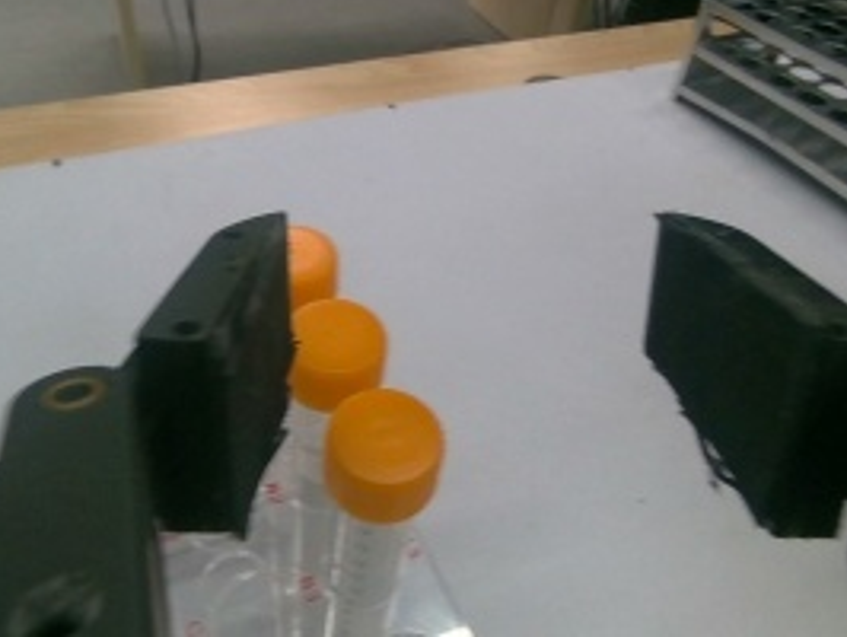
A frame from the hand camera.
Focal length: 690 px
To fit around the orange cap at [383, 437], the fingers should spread 1.9 centimetres.
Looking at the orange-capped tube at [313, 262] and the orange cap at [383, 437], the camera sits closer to the orange cap.
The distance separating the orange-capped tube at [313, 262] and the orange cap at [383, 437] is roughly 4.7 centimetres.
